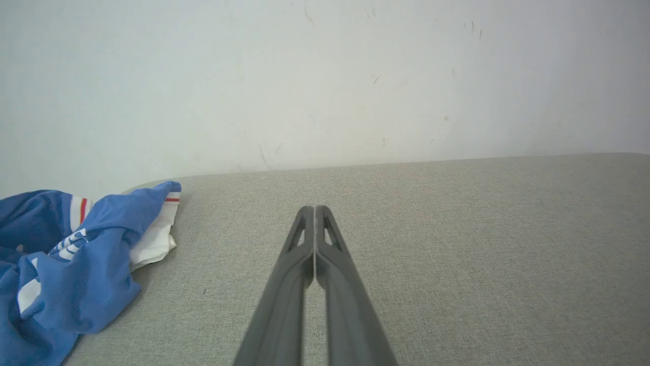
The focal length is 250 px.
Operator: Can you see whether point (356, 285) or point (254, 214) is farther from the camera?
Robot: Of point (356, 285) and point (254, 214), the camera is farther from point (254, 214).
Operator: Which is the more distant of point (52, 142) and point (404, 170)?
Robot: Seen from the camera, of point (52, 142) and point (404, 170) the further one is point (52, 142).
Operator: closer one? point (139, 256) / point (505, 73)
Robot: Looking at point (139, 256) and point (505, 73), what sits nearer the lens is point (139, 256).
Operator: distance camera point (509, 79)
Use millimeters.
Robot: The estimated depth of point (509, 79) from the camera is 468 millimetres.
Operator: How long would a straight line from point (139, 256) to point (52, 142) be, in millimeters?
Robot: The segment joining point (139, 256) and point (52, 142) has a length of 496 millimetres.
